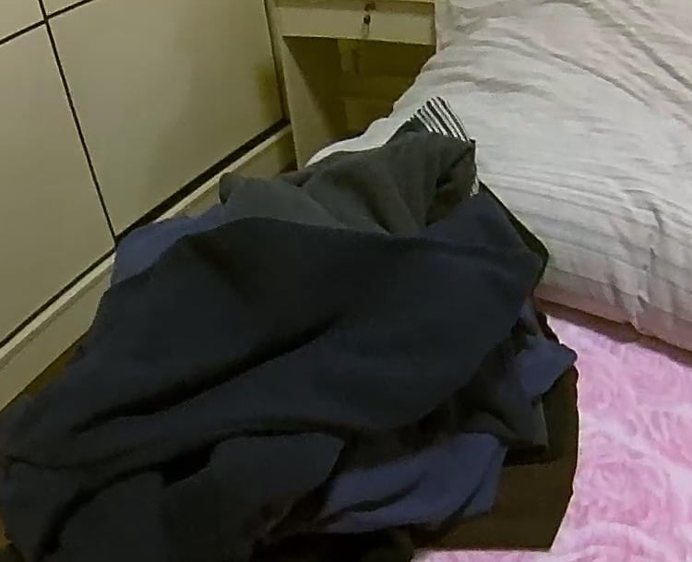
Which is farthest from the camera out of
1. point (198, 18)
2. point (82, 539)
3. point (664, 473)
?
point (198, 18)

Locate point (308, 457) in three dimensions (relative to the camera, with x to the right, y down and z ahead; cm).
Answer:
(-2.4, 11.5, 43.5)

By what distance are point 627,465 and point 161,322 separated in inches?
18.15

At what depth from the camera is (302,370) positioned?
1.517 ft

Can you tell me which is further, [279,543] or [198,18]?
[198,18]

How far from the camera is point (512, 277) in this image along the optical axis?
20.68 inches

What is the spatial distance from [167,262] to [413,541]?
0.308m

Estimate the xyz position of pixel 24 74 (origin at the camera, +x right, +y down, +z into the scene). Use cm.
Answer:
(-58.8, -42.3, 115.9)

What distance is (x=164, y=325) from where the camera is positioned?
48.8 cm

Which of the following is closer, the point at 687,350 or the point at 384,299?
the point at 384,299

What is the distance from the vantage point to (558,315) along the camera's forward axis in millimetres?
800

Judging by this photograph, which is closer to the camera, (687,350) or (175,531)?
(175,531)

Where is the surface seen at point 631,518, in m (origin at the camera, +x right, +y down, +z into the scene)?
(0.272, 0.206, 0.568)

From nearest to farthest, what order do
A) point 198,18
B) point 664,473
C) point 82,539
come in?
point 82,539, point 664,473, point 198,18

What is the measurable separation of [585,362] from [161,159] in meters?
1.083

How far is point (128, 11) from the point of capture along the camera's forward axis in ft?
4.298

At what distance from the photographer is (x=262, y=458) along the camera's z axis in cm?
42.7

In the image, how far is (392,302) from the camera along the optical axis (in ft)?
1.633

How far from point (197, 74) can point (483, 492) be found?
125.2 cm

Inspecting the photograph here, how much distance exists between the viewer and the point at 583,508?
0.581 metres

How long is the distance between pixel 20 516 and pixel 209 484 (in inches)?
5.41

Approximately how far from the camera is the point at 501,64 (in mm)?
1056

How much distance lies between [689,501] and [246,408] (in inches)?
17.42
